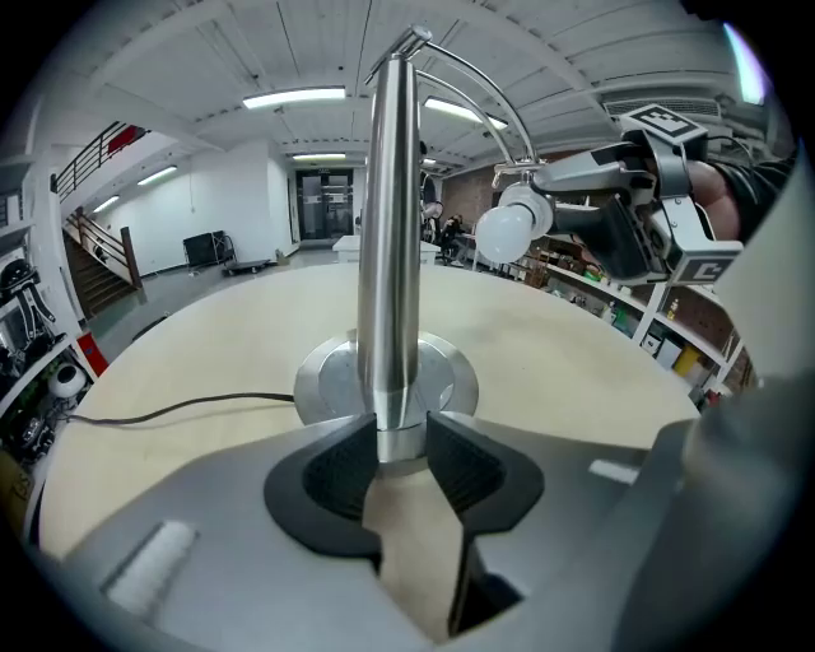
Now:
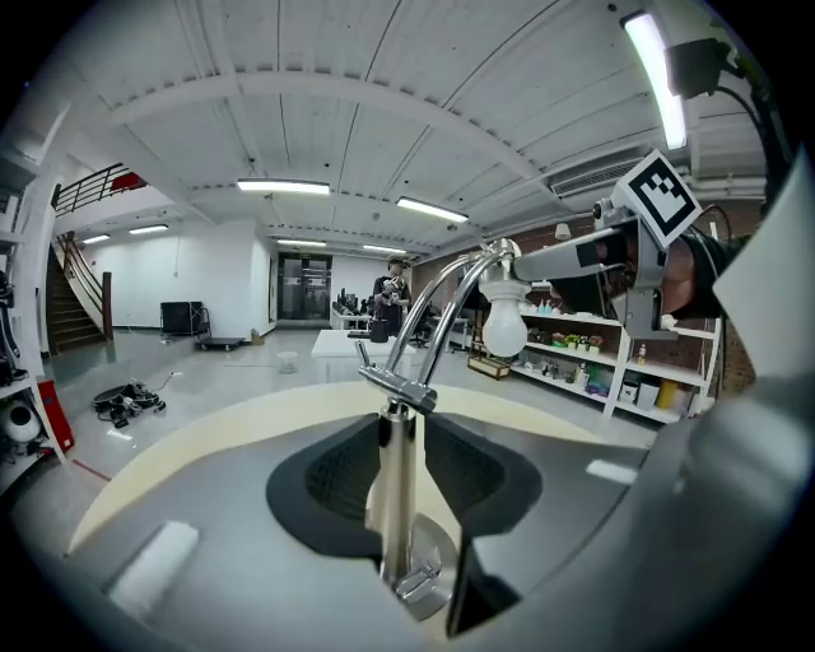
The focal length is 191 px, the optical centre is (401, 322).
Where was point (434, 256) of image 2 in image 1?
[468, 168]
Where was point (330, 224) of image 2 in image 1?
[349, 134]
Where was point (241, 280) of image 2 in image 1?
[259, 203]
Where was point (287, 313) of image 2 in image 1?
[309, 234]
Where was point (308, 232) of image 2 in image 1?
[325, 144]
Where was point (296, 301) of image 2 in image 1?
[317, 220]
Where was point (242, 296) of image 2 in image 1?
[262, 218]
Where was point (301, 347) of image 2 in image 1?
[326, 264]
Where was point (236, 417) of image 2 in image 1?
[253, 284]
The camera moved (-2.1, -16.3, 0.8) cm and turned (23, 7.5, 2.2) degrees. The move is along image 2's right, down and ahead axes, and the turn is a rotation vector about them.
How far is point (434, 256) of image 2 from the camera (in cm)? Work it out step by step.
In image 1: (468, 168)
Lens distortion: too large to triangulate
Estimated depth ≈ 544.3 cm
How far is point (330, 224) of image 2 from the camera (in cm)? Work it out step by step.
In image 1: (349, 134)
Lens distortion: too large to triangulate
Estimated depth ≈ 430.3 cm
